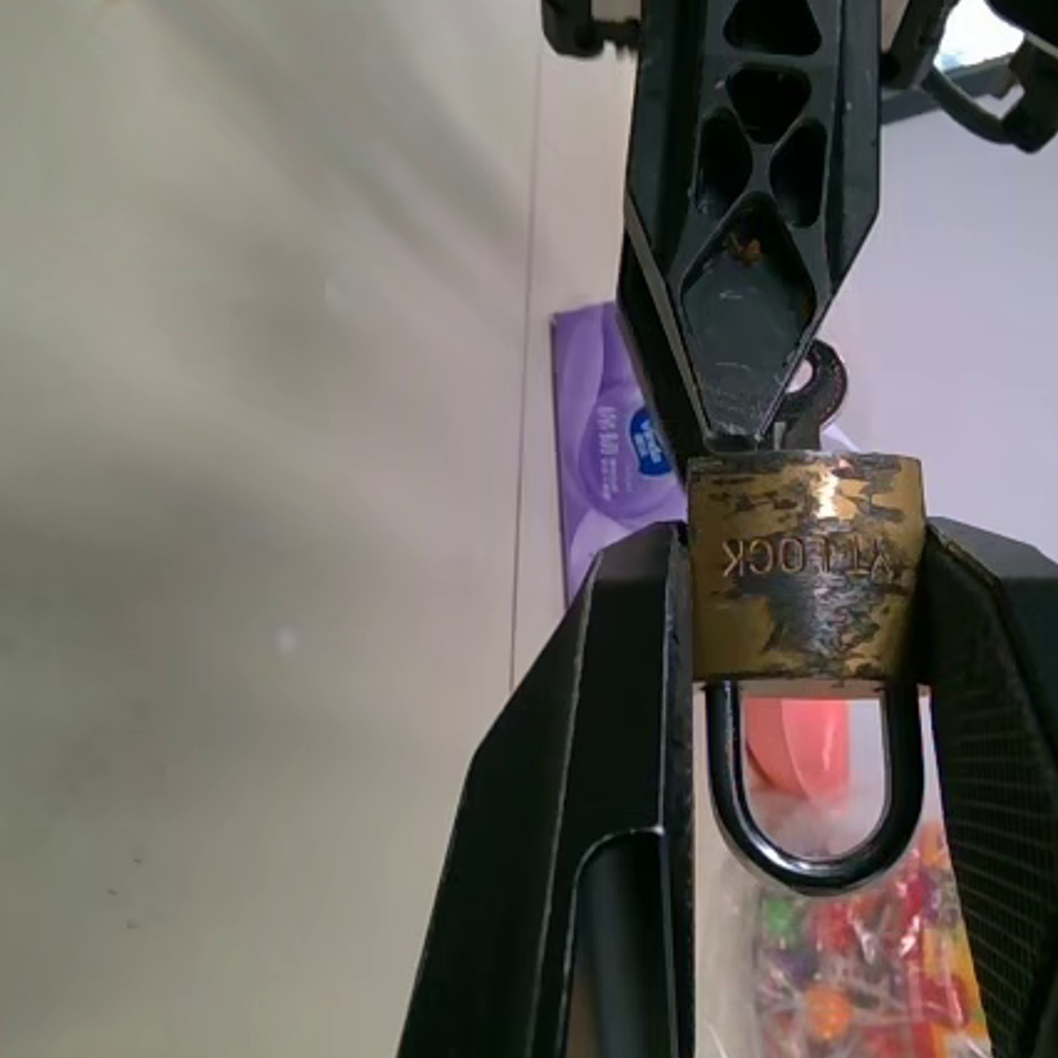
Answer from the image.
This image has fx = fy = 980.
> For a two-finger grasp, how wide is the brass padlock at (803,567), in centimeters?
About 2.1 centimeters
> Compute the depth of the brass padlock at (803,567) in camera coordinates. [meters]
About 0.092 meters
